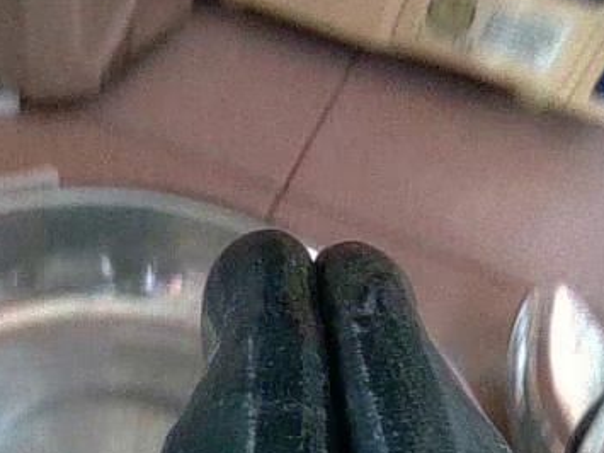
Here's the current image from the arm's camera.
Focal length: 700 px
**Which one's further back, the spot at 111,99 or the spot at 240,22?**
the spot at 240,22

**How far does the camera sit from the spot at 303,373 (inches)?**
approximately 2.6 in

**How do the spot at 313,121 and the spot at 414,377 compare, which is closer to the camera?**
the spot at 414,377

**In this image, which is closer: the spot at 349,203 or the spot at 279,84?**
the spot at 349,203

**Could you work out the distance between the spot at 414,377 and the spot at 240,22 (inches)?**
approximately 11.4 in

**In the actual world, the spot at 313,121 is how far from the spot at 279,84 (inches)?**
approximately 1.1 in

